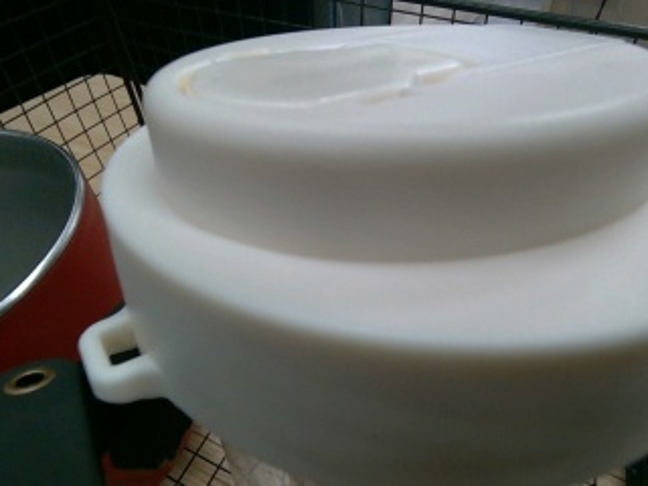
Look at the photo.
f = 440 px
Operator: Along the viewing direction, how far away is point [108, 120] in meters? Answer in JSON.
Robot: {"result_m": 0.435}
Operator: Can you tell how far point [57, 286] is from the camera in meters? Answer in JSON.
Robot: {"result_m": 0.099}
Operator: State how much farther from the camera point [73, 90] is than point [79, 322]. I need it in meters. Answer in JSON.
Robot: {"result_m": 0.389}
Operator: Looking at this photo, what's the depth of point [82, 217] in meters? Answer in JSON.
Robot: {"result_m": 0.107}
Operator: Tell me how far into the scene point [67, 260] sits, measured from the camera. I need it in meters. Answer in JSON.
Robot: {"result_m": 0.101}
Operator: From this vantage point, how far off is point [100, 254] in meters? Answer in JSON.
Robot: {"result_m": 0.113}
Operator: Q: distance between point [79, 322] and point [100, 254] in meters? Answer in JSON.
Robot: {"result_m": 0.017}
